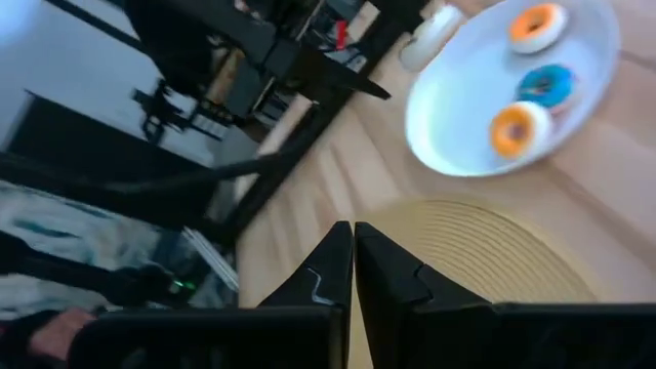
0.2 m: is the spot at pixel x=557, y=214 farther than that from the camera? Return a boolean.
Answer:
true
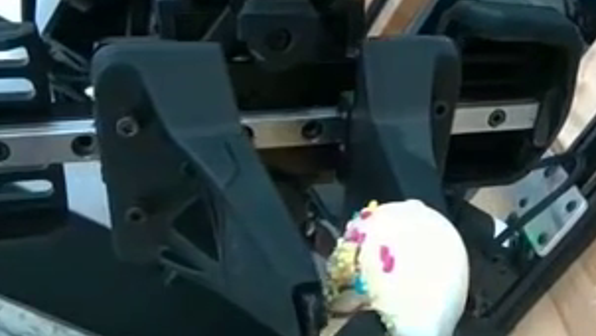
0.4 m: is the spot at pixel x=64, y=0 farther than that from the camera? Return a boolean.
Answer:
false
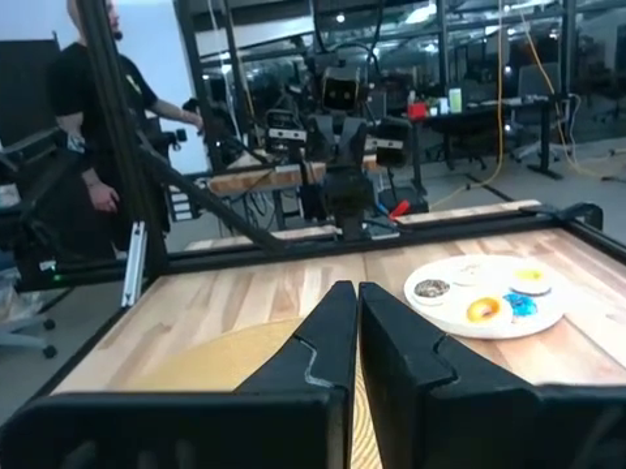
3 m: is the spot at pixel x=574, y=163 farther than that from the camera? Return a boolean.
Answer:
true
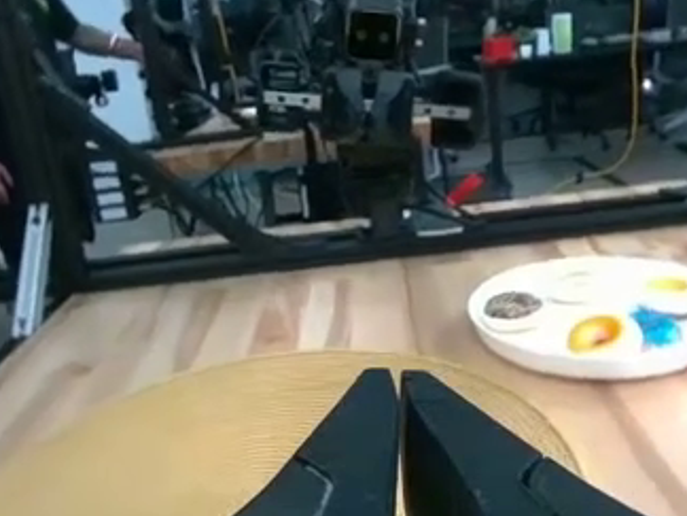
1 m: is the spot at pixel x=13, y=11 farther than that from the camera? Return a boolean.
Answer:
false
